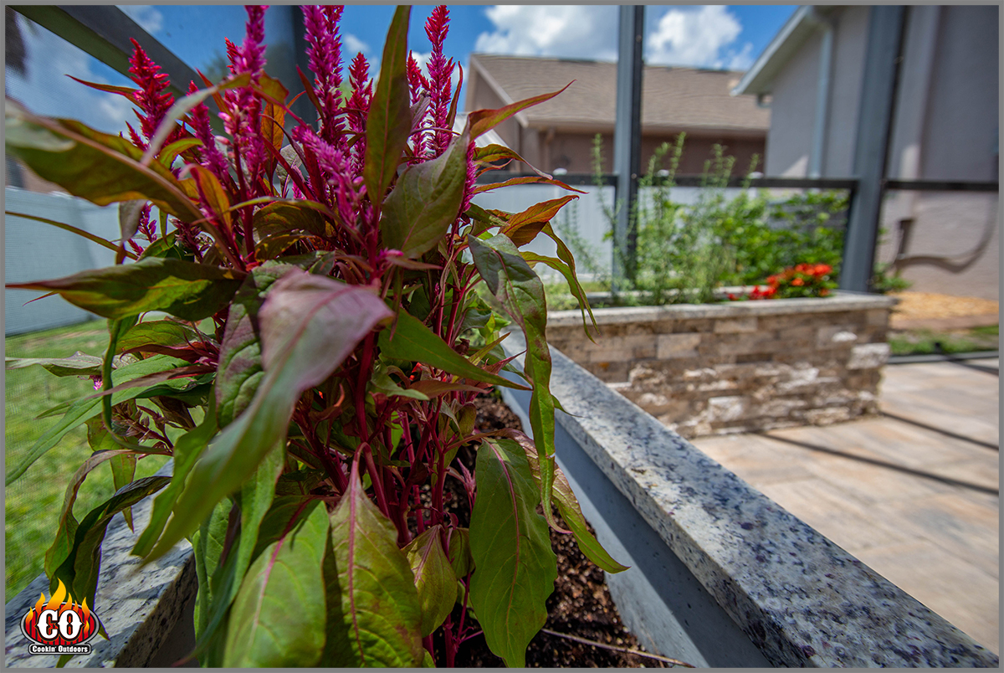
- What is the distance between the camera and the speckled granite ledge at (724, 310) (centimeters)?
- It's about 217.7 centimeters away.
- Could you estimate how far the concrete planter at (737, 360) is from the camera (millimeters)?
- Looks like 2298 millimeters.
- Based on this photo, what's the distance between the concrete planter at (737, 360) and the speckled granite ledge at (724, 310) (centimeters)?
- Roughly 27.4 centimeters.
